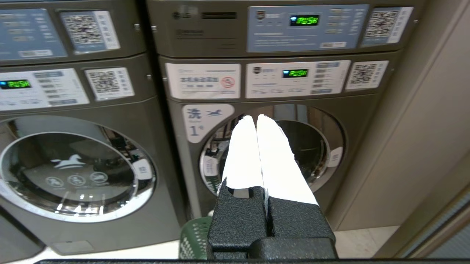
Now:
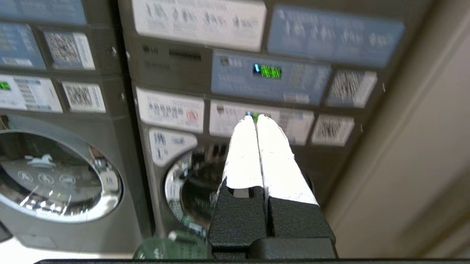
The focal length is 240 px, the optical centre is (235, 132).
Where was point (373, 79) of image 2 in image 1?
[409, 10]
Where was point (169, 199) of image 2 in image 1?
[205, 177]
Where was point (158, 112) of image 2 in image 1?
[191, 85]
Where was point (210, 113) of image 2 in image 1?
[246, 76]
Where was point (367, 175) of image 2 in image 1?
[399, 114]
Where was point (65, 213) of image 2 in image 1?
[102, 214]
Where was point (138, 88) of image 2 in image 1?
[168, 63]
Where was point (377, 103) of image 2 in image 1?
[409, 37]
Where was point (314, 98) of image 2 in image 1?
[350, 41]
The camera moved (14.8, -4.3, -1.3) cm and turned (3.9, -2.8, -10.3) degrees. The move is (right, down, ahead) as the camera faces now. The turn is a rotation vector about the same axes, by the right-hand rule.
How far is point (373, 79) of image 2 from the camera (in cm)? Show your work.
In image 1: (409, 10)
Lens distortion: small
With the camera's turn undone = (409, 10) rotated by (-3.9, 2.8, 10.3) degrees = (440, 60)
Shift in x = 440 - 373 = 67 px
Pixels from centre = 440 - 235 = 205 px
Depth = (focal length * move right - pixels from centre * move ahead) / shift = (240 * 14.8 - 205 * (-1.3)) / 67 = (3552 - (-266.5)) / 67 = 3818.5 / 67 = 57.0 cm
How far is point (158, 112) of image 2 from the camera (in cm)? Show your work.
In image 1: (191, 85)
Lens distortion: small
With the camera's turn undone = (191, 85) rotated by (-3.9, 2.8, 10.3) degrees = (211, 96)
Shift in x = 211 - 158 = 53 px
Pixels from centre = 211 - 235 = -24 px
Depth = (focal length * move right - pixels from centre * move ahead) / shift = (240 * 14.8 - (-24) * (-1.3)) / 53 = (3552 - 31.2) / 53 = 3520.8 / 53 = 66.4 cm
